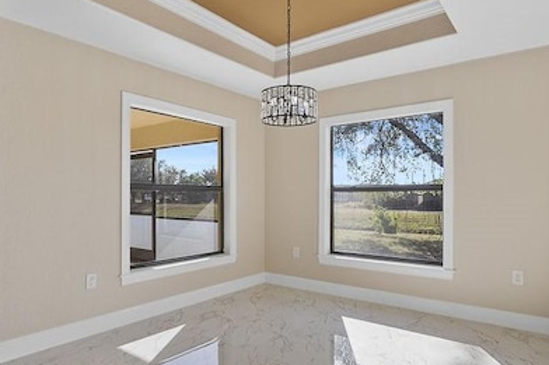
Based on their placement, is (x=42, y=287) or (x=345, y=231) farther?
(x=345, y=231)

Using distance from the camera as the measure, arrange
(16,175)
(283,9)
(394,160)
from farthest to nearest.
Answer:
(394,160)
(283,9)
(16,175)

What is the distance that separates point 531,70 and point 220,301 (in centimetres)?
371

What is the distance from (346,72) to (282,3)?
1.08 meters

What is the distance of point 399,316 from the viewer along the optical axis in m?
3.72

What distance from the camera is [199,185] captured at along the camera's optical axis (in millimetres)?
4669

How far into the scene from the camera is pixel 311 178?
15.6ft

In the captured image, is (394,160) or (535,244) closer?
(535,244)

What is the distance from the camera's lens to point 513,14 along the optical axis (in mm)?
2835

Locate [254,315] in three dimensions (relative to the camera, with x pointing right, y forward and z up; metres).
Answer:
(-0.20, 3.78, -1.31)

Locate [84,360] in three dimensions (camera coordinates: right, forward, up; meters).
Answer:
(-1.36, 2.75, -1.28)

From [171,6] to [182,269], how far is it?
99.3 inches

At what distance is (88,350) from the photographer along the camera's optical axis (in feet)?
9.56

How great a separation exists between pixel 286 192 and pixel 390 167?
134 cm

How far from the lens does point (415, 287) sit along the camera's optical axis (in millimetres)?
3949

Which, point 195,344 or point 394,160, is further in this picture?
point 394,160

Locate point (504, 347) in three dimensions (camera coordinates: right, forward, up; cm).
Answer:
(177, 298, -127)

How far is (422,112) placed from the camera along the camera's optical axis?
398cm

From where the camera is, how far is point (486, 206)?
141 inches

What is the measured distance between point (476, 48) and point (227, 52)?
2223 mm

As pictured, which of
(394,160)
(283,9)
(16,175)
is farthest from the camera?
(394,160)

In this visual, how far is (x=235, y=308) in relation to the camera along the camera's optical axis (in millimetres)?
4001

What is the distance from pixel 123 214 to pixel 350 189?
2.50 m
